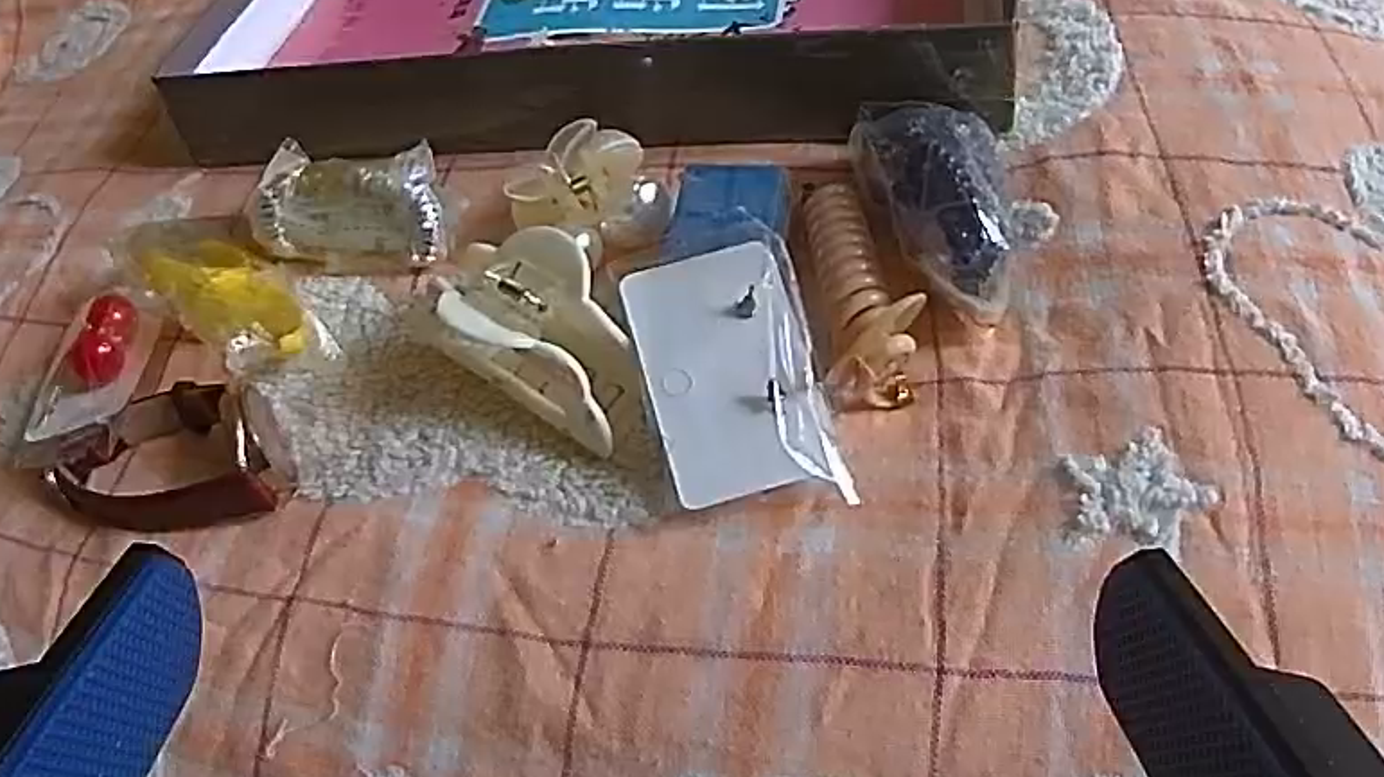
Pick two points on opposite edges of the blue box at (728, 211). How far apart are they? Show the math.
True size ≈ 3.2 cm
Edge pixels: (672, 213), (789, 209)
Size in pixels = √((789 − 672)² + (213 − 209)²) = 117 px
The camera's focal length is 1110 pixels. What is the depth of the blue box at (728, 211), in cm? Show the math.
Distance = focal length × true size / size in pixels = 1110 × 3.2 / 117 = 30.4 cm
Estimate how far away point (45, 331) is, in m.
0.345
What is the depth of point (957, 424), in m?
0.261
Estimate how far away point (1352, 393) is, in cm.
23.2
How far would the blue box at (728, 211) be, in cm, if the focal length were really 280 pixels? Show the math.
Distance = focal length × true size / size in pixels = 280 × 3.2 / 117 = 7.7 cm
